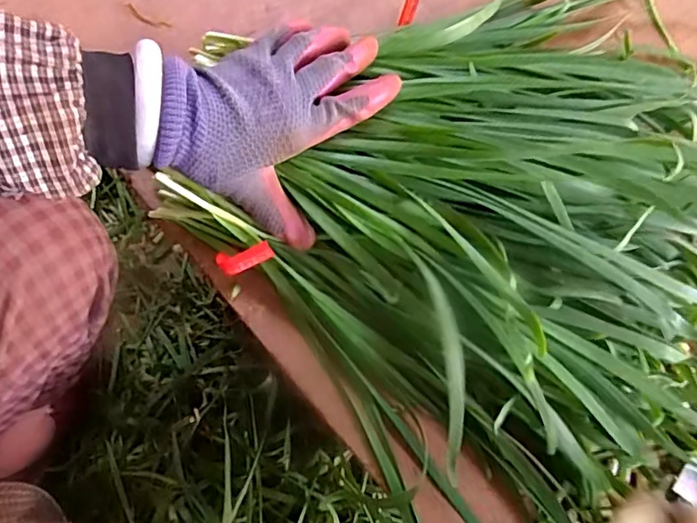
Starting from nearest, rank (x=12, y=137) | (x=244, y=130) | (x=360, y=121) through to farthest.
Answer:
(x=12, y=137), (x=244, y=130), (x=360, y=121)

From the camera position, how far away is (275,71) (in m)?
0.356

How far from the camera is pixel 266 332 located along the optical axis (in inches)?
14.55

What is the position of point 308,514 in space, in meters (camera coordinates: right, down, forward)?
(-0.041, 0.255, 0.518)

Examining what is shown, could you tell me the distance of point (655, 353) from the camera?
350 millimetres

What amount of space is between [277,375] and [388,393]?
0.301 meters

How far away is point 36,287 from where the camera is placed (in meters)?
0.307

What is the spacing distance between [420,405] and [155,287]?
52.7 cm

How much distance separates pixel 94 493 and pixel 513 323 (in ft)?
1.665

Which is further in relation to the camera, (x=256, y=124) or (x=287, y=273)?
(x=287, y=273)

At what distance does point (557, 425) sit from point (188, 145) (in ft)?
0.942

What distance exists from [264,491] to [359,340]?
261mm

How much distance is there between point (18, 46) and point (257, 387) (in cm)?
43.3

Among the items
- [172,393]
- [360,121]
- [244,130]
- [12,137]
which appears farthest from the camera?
[172,393]

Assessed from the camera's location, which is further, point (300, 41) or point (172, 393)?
point (172, 393)

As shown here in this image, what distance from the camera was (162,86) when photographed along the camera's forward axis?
31.9 cm

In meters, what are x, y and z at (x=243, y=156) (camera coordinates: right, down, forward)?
(-0.068, -0.067, 0.339)

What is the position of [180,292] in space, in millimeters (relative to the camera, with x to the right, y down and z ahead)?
(-247, 45, 759)

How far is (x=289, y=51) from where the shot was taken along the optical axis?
370mm

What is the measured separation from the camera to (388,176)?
0.352 metres

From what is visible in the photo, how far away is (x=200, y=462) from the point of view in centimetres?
54.8

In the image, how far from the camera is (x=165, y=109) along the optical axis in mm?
317

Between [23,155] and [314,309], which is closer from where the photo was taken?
[23,155]
